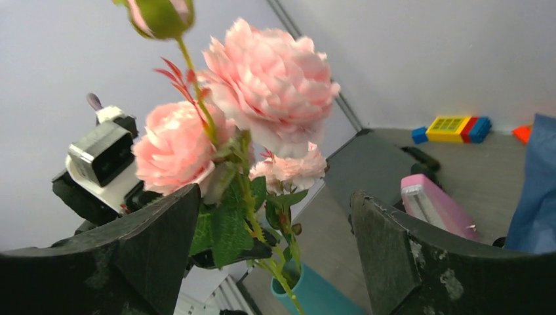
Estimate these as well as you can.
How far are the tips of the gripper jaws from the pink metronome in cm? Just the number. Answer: 41.9
